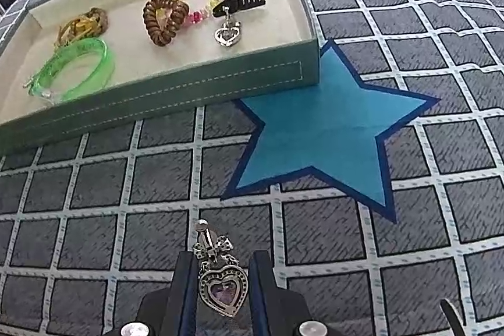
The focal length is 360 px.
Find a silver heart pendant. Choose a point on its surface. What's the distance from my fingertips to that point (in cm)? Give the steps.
Where the fingertips would meet: pixel (223, 271), depth ≈ 12.9 cm
Silver heart pendant: pixel (224, 286), depth ≈ 12.7 cm
Ahead = object depth - fingertip depth = 12.7 - 12.9 = -0.2 cm
Right of the fingertips ≈ 0.1 cm
Down from the fingertips ≈ 0.5 cm
Distance = sqrt(ahead^2 + right^2 + down^2) = sqrt((-0.2)^2 + 0.1^2 + 0.5^2) = 0.5 cm
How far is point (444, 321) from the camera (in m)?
0.12
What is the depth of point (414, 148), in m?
0.17
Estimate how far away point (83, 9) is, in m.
0.35
